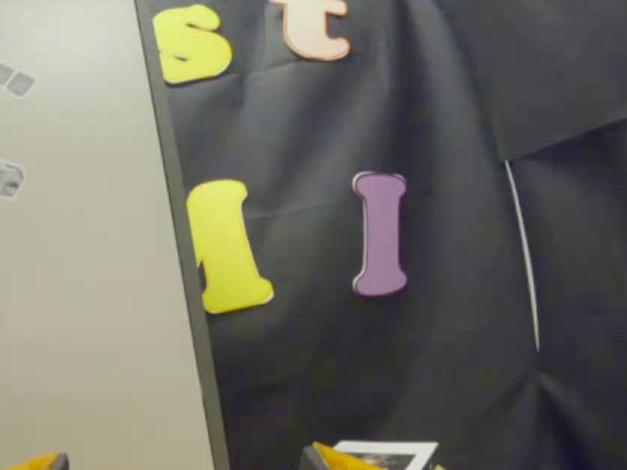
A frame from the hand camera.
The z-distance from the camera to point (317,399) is 1041 millimetres.
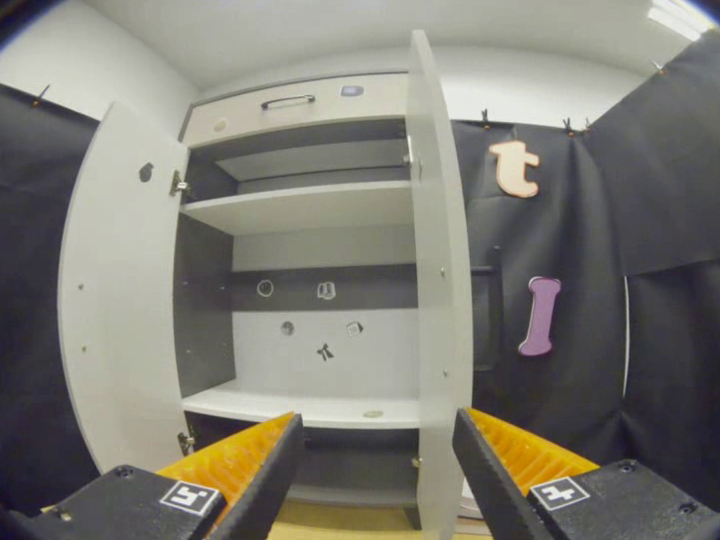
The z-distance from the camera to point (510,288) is 977 millimetres.
